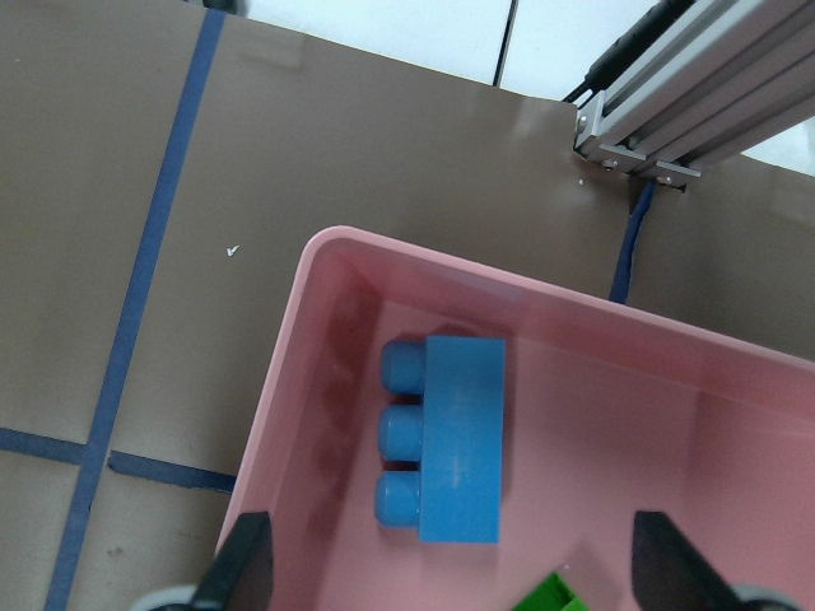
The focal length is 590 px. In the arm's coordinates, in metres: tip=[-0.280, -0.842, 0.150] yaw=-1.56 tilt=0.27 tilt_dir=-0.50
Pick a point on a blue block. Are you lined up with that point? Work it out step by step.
Blue block: pixel (451, 433)
Spot straight below the gripper: (407, 460)
Error right in the image ≈ 0.020 m
Error up in the image ≈ 0.013 m
Image right, in the arm's axes = (cos(yaw), sin(yaw)) = (cos(-1.56), sin(-1.56)) = (0.011, -1.000)
Image up, in the arm's axes = (-sin(yaw), cos(yaw)) = (1.000, 0.011)
Move = error right × image right + error up × image up = 0.020 × (0.011, -1.000) + 0.013 × (1.000, 0.011) = (0.013, -0.020) m
Goal = tip + move = (-0.280, -0.842) + (0.013, -0.020) = (-0.267, -0.862) m
Length of the move = √(0.013² + (-0.020)²) = 0.024 m
Lined up (within 0.02 m)? 0.024 ≥ 0.02, so no
